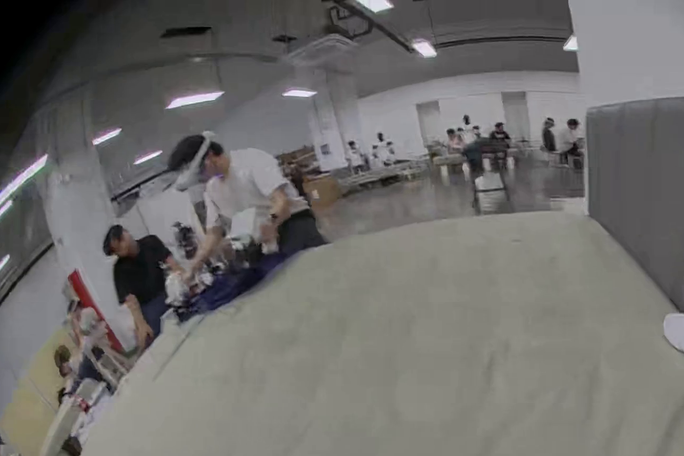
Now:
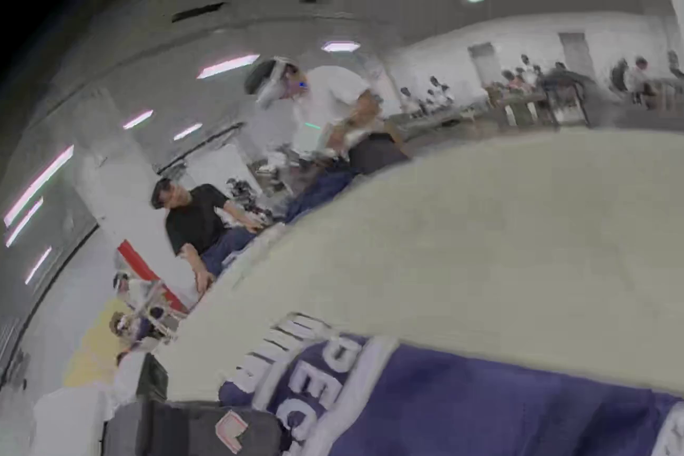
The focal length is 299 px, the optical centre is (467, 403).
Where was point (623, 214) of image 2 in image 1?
[419, 330]
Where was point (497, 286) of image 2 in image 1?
[315, 400]
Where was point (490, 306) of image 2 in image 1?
[308, 415]
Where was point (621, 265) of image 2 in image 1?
[390, 382]
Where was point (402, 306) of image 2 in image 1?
[266, 411]
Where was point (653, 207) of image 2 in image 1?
[448, 318]
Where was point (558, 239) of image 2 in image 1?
[363, 360]
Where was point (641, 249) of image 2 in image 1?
[412, 365]
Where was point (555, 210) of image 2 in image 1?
[375, 328]
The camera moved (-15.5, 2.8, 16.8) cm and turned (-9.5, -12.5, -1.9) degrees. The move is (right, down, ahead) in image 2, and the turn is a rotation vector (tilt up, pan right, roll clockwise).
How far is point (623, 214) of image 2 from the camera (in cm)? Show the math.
Match in image 1: (419, 330)
Lens distortion: too large to triangulate
Estimated depth ~ 27.4 cm
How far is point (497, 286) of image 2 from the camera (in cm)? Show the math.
Match in image 1: (315, 400)
Lens distortion: too large to triangulate
Estimated depth ~ 25.9 cm
